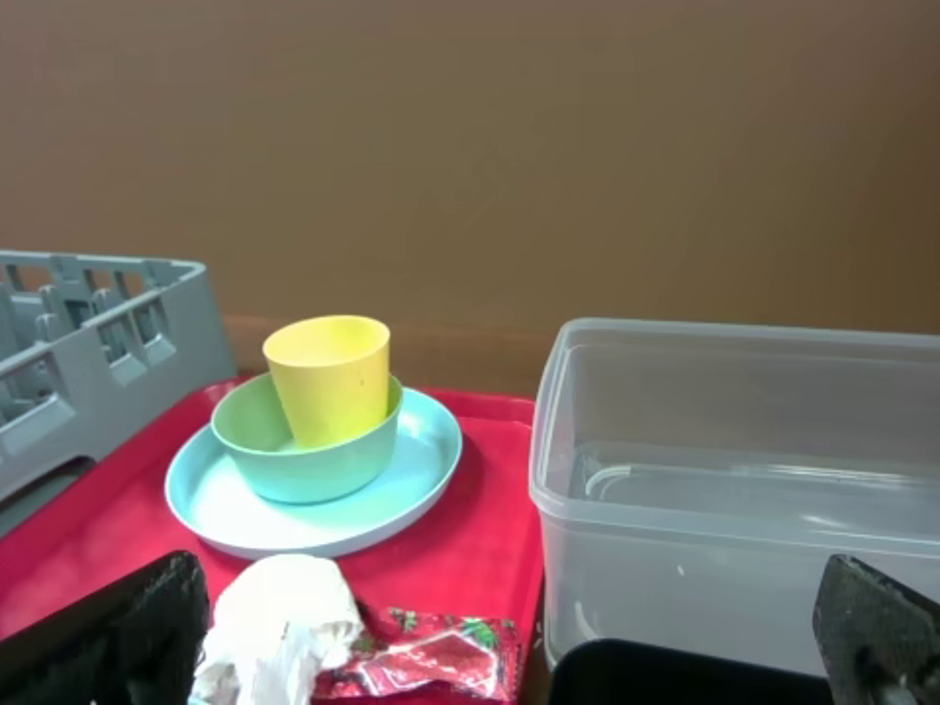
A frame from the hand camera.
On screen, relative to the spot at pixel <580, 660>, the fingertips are higher.
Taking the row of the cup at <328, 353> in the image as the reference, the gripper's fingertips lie below it.
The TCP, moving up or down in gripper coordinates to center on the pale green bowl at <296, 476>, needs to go 144 millimetres down.
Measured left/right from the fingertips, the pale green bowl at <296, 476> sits 124 millimetres left.
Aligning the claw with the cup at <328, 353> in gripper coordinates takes 117 millimetres left and 96 millimetres down.
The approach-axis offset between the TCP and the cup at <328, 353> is 288 millimetres.
